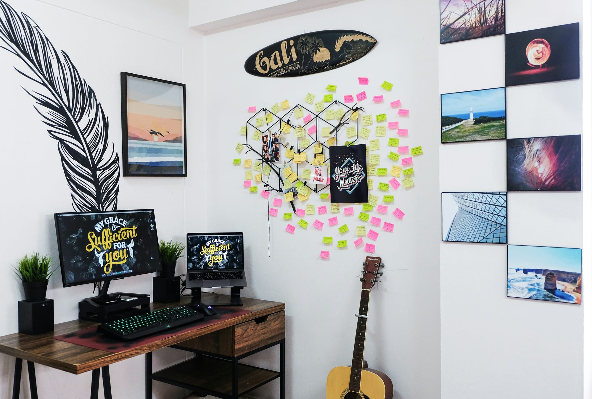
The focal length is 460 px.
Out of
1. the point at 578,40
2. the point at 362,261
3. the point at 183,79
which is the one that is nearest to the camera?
the point at 578,40

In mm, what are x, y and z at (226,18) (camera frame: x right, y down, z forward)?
(-445, -1168, 2957)

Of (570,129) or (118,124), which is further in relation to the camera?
(118,124)

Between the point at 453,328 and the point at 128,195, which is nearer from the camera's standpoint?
the point at 453,328

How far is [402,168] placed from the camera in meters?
2.47

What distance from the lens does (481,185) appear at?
2018 millimetres

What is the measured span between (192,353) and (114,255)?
1.10 metres

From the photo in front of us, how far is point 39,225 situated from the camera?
2.29 meters

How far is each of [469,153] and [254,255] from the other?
5.08 feet

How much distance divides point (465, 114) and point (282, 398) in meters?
1.93

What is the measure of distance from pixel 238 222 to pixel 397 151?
1.20 meters

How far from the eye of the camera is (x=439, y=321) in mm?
2350

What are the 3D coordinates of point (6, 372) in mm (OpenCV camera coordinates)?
(-1337, 800, 2125)

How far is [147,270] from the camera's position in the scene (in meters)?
2.55

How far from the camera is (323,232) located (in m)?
2.74

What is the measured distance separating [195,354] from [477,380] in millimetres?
1880

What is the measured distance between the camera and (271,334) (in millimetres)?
2684

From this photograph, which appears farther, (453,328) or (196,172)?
(196,172)

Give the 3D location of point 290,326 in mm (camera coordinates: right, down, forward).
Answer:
(-36, 792, 2871)

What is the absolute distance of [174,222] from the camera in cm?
302

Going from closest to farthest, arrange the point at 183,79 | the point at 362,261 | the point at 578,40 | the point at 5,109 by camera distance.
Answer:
1. the point at 578,40
2. the point at 5,109
3. the point at 362,261
4. the point at 183,79

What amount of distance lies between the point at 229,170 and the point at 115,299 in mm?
1130

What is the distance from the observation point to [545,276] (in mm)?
1874
